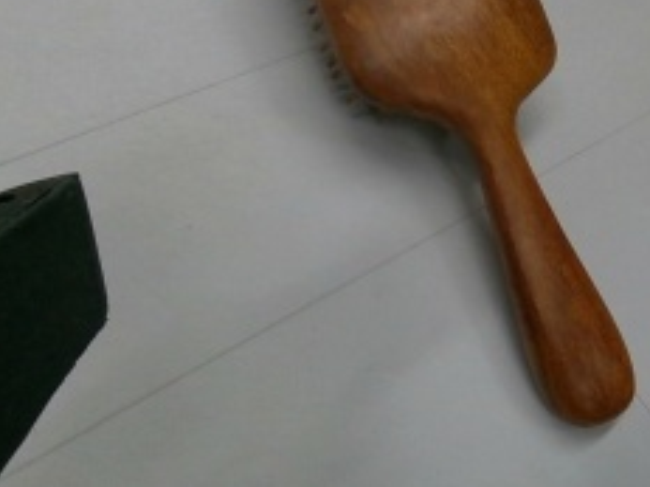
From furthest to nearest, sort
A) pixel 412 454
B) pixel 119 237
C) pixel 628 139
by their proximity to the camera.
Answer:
pixel 628 139 → pixel 119 237 → pixel 412 454

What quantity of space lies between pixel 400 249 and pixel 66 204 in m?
0.14

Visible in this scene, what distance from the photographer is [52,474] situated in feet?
0.54

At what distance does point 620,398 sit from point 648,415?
2.2 cm

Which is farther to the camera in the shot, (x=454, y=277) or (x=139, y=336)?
(x=454, y=277)

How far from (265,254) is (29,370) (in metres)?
0.13

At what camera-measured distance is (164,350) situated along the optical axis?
0.599 feet

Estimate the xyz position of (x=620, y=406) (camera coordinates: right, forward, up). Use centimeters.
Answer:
(8.9, 17.8, -4.9)

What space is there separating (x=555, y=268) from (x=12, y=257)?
0.16 meters

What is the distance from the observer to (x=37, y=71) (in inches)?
8.88

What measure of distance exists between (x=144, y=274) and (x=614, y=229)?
167 millimetres

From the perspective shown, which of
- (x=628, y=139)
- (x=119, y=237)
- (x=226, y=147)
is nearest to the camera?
(x=119, y=237)

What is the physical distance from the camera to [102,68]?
0.753ft

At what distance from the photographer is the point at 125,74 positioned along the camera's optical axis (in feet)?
0.75

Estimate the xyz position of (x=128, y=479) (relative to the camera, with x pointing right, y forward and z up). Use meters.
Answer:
(-0.052, 0.165, -0.063)

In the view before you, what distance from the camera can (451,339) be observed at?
0.19 metres

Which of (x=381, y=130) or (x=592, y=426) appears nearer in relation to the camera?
(x=592, y=426)

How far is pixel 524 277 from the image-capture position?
188 mm

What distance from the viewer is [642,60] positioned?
26.5cm

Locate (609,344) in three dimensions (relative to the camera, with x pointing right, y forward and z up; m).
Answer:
(0.086, 0.179, -0.031)

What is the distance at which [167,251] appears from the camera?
0.648ft

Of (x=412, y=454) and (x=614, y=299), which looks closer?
(x=412, y=454)
